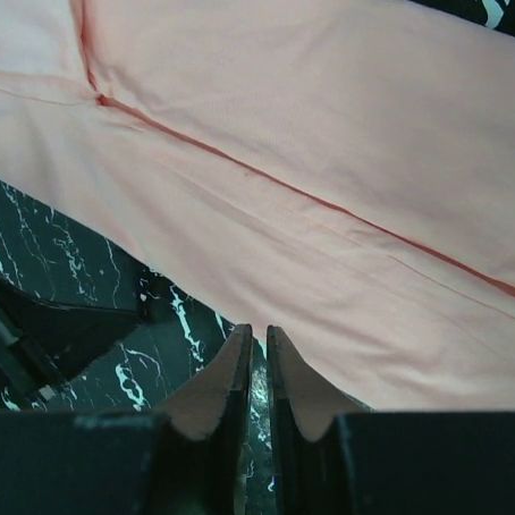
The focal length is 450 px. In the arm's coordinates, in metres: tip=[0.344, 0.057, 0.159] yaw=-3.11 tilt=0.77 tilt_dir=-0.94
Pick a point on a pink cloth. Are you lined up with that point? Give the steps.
Pink cloth: pixel (380, 178)
Spot straight below the gripper: (374, 253)
Offset right in the picture ≈ 0.001 m
Offset up in the picture ≈ 0.045 m
Picture right, in the arm's axes = (cos(yaw), sin(yaw)) = (cos(-3.11), sin(-3.11)) = (-1.000, -0.032)
Picture up, in the arm's axes = (-sin(yaw), cos(yaw)) = (0.032, -1.000)
Move = offset right × picture right + offset up × picture up = 0.001 × (-1.000, -0.032) + 0.045 × (0.032, -1.000) = (0.000, -0.045) m
Target = tip + move = (0.344, 0.057) + (0.000, -0.045) = (0.344, 0.012) m
Length of the move = √(0.000² + (-0.045)²) = 0.045 m
Lined up (within 0.02 m)? 0.045 ≥ 0.02, so no
